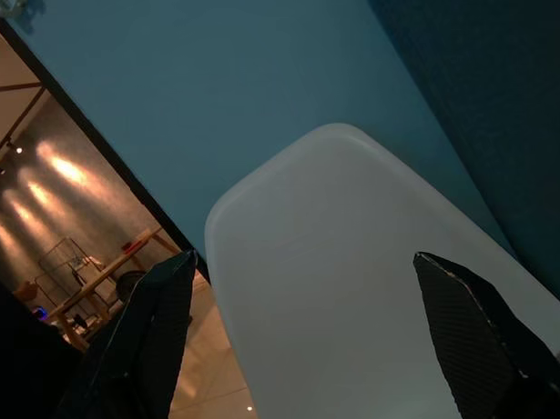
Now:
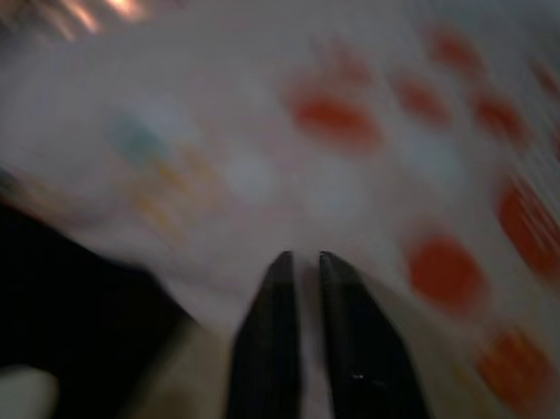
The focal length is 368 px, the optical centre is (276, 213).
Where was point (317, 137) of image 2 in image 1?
out of view
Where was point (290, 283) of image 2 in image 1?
on the gripper
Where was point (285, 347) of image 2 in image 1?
on the gripper
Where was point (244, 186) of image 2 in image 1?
out of view
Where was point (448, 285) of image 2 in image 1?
out of view
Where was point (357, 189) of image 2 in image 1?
out of view
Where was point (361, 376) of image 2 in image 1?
on the gripper
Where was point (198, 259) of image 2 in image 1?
out of view
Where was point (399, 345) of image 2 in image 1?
on the gripper
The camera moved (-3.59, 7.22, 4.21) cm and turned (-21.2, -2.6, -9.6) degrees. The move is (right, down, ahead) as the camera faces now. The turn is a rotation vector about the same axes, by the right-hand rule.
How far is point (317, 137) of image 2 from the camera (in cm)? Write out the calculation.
Same point in image 1: out of view, so can't triangulate
Depth by eye ≈ 13.2 cm
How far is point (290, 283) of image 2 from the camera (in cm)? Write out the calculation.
Same point in image 1: it moves with the camera, so can't triangulate
Depth by eye ≈ 8.8 cm
